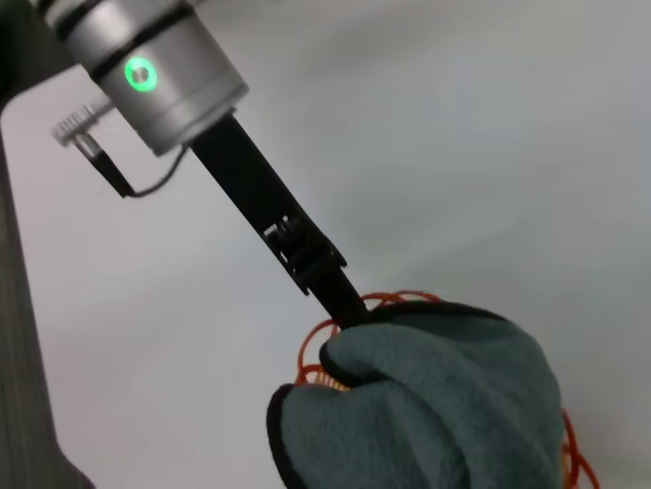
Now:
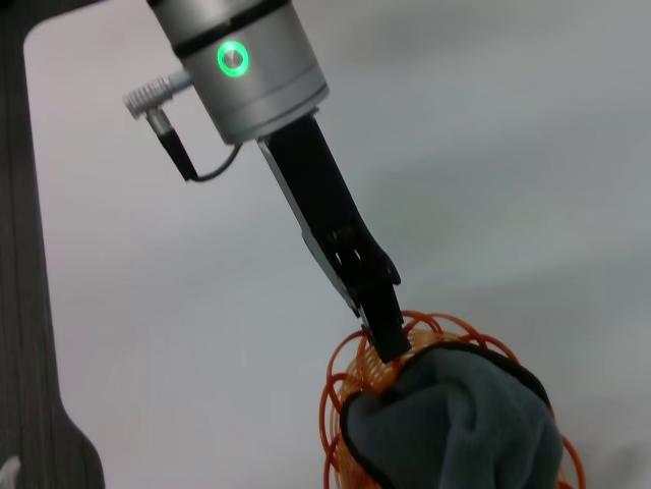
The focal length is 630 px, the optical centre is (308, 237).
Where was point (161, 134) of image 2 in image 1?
[92, 158]
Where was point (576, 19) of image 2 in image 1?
out of view
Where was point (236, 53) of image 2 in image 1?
[142, 68]
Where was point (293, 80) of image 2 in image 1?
[205, 84]
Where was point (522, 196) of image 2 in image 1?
[497, 176]
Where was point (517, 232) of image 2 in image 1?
[498, 213]
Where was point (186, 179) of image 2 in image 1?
[124, 197]
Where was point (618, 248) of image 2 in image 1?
[602, 210]
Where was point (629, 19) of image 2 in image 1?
out of view
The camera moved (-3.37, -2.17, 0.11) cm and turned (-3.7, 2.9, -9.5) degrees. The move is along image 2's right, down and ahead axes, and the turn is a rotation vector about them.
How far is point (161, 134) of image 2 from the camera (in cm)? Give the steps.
Match in image 1: (92, 158)
Lens distortion: small
With the camera's turn undone = (92, 158) rotated by (3.7, -2.9, 9.5) degrees = (73, 76)
Disparity in x = 73 − 161 = -88 px
Pixels from centre = 73 − 308 = -235 px
Depth = (focal length × move right − pixels from centre × move ahead) ÷ disparity = (630 × (-3.37) − (-235) × 0.11) ÷ (-88) = (-2123.1 − (-25.85)) ÷ (-88) = -2097.25 ÷ (-88) = 23.8 cm
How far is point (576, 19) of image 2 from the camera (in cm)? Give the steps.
Match in image 1: out of view, so can't triangulate
Depth by eye ≈ 48.0 cm
